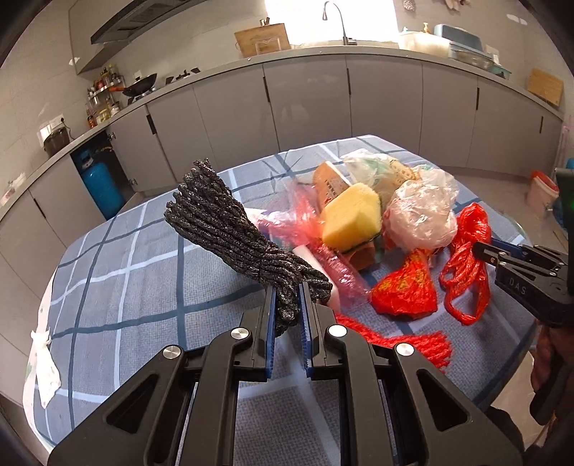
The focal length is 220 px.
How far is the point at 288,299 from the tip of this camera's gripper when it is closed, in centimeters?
1.8

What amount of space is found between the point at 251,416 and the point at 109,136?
6.345ft

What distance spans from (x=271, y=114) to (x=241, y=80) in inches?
10.38

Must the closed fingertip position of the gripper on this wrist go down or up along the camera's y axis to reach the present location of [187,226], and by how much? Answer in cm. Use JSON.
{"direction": "up", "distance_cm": 4.0}

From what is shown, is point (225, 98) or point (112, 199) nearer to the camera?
point (225, 98)

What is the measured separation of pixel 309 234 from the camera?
0.655 ft

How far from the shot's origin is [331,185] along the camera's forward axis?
281 millimetres

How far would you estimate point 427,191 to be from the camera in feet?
0.56

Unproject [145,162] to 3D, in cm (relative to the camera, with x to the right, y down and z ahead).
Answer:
(-103.5, -54.9, 136.1)

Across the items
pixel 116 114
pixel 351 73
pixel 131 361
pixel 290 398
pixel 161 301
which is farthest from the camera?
pixel 116 114

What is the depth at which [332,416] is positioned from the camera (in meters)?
0.13

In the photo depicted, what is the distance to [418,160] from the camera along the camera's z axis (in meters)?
0.38

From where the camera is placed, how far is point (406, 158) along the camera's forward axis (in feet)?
1.27

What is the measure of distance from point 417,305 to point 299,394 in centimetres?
12.4

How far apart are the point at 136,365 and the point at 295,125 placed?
122.9cm

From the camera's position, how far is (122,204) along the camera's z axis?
1484 millimetres

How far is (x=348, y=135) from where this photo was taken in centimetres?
111.1

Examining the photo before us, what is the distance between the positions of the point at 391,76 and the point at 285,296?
1232mm

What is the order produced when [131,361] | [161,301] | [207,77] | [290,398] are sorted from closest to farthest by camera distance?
[290,398]
[131,361]
[161,301]
[207,77]

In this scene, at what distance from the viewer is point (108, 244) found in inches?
13.59

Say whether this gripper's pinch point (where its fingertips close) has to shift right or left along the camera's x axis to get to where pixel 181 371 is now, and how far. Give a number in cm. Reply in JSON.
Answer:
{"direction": "left", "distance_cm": 3.2}

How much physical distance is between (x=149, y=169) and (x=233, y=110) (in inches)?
32.59

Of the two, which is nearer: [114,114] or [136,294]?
[136,294]

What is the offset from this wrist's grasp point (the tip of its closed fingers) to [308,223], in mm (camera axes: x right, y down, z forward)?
(22, -46, 70)

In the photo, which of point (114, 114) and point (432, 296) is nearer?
point (432, 296)

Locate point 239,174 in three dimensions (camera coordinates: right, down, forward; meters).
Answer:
(-0.088, -0.123, 0.425)

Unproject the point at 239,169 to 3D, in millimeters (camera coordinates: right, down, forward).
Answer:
(-92, -136, 440)
